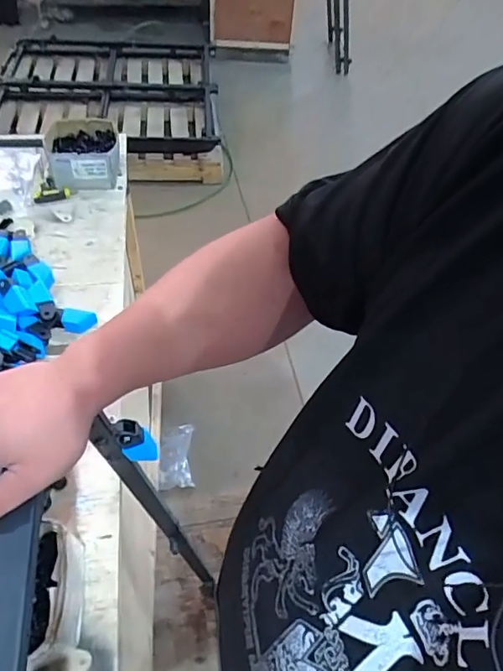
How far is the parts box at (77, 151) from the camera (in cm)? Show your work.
Endpoints: (47, 155), (119, 155)
Actual size ≈ 16.3 cm
Size in pixels = 119 - 47 = 72 px
Focal length ≈ 510 px
Distance from the camera = focal length * actual size / size in pixels = 510 * 16.3 / 72 = 115.5 cm
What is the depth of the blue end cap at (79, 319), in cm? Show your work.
Endpoints: (60, 318), (97, 324)
Actual size ≈ 6.4 cm
Size in pixels = sqrt((97 - 60)^2 + (324 - 318)^2) = 37 px
Distance from the camera = focal length * actual size / size in pixels = 510 * 6.4 / 37 = 88.2 cm
